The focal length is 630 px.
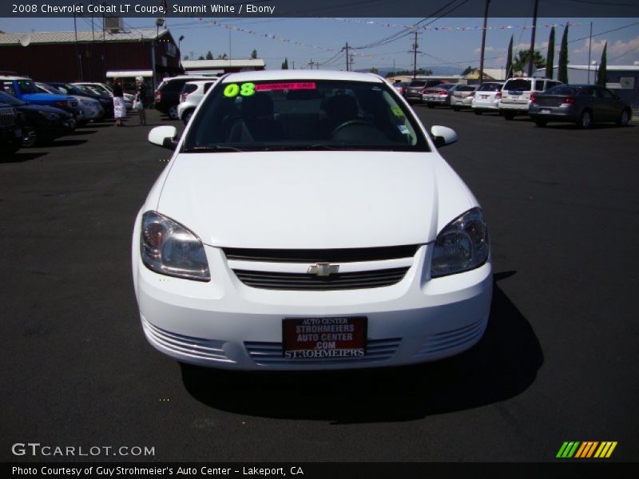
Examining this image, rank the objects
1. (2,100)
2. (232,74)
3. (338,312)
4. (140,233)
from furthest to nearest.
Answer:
(2,100) > (232,74) > (140,233) > (338,312)

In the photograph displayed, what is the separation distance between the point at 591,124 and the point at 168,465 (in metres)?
22.5

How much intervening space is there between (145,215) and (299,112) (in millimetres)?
1663

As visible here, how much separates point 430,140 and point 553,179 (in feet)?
21.0

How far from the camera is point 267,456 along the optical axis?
8.67ft

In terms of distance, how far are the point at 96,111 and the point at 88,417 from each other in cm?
2067

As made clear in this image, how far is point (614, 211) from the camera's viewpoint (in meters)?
7.43

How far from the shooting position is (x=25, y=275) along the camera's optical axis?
5004 mm

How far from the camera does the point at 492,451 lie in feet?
8.77

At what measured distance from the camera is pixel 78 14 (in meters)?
44.1

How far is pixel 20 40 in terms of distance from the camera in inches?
2055

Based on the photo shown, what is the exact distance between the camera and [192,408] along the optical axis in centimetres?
301

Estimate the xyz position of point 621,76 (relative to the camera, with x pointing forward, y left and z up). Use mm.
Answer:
(58531, -28134, 15241)

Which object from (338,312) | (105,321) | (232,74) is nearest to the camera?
(338,312)

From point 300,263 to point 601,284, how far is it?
306 centimetres

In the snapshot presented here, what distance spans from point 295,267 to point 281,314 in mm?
214

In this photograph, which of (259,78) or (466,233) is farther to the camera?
(259,78)

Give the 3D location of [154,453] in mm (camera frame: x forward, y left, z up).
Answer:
(2652, 697, -903)

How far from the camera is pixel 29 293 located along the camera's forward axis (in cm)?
458

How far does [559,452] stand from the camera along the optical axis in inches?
106

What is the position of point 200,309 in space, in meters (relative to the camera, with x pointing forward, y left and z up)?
(2.70, 0.51, -0.30)

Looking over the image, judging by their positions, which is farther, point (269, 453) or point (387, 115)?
point (387, 115)
